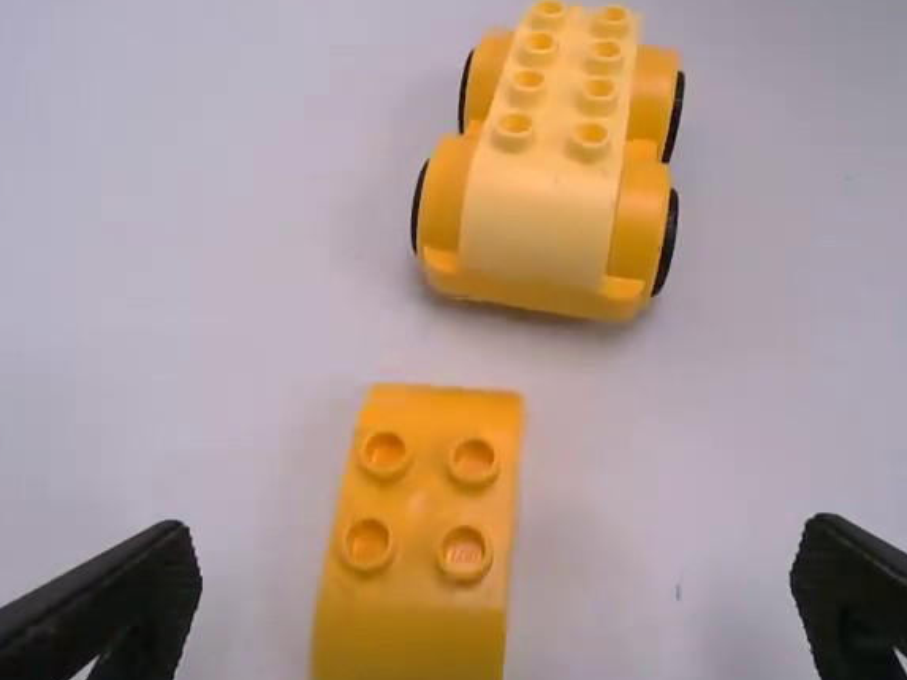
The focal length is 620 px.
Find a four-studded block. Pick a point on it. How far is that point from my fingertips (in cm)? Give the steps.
Where the fingertips would meet: pixel (497, 552), depth ≈ 9.5 cm
Four-studded block: pixel (421, 551), depth ≈ 10.1 cm
Ahead = object depth − fingertip depth = 10.1 − 9.5 = 0.6 cm
Right of the fingertips ≈ -1.2 cm
Down from the fingertips ≈ 0.2 cm
Distance = √(ahead² + right² + down²) = √(0.6² + (-1.2)² + 0.2²) = 1.4 cm
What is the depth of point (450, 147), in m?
0.14
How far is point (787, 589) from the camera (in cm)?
12.2
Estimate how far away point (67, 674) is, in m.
0.07
